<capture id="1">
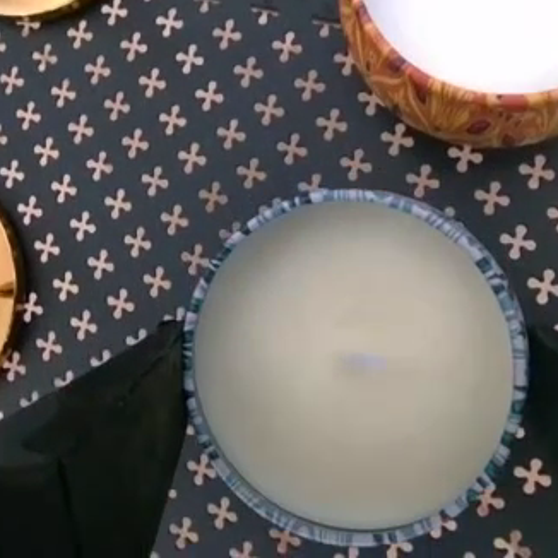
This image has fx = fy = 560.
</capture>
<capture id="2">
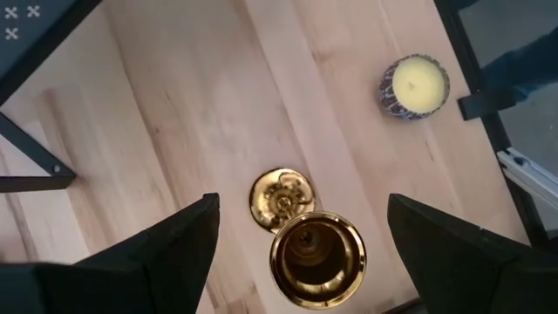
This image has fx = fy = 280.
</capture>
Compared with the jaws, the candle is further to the right in the image.
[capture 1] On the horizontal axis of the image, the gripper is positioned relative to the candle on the left.
